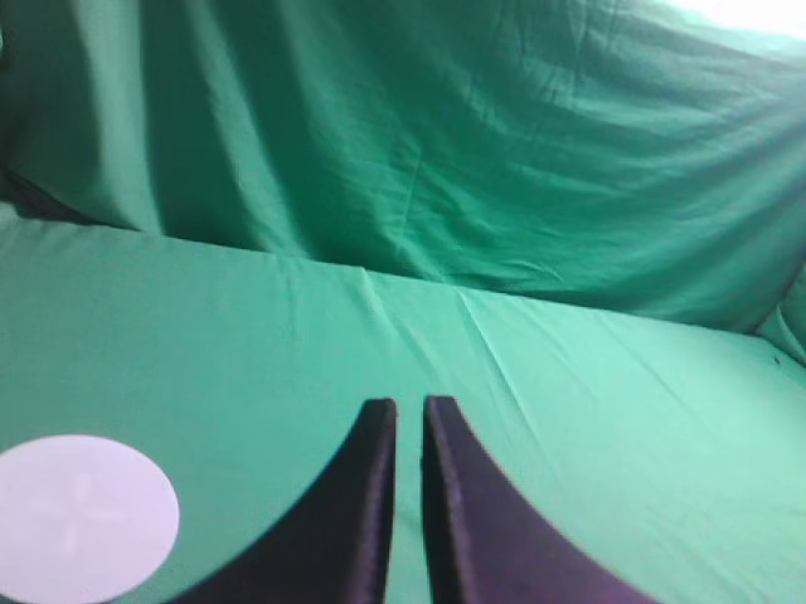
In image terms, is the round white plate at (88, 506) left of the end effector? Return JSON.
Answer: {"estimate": true}
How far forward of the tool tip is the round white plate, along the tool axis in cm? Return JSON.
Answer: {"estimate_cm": 20}
